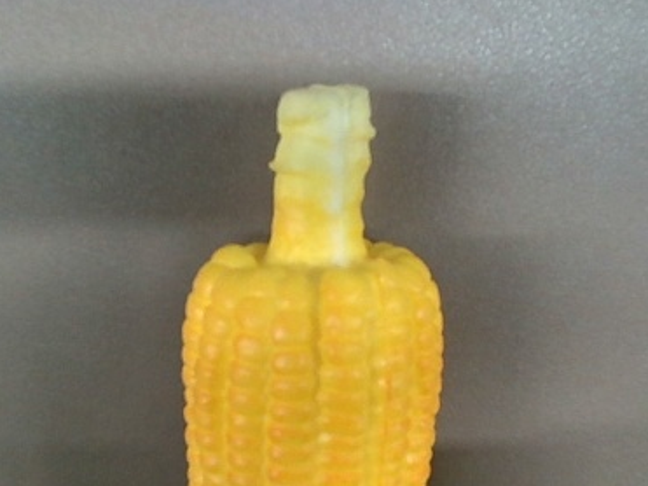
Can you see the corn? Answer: Yes.
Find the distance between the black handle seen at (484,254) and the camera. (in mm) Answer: There isn't a black handle in this view.
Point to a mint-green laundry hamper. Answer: I can't spot any mint-green laundry hamper.
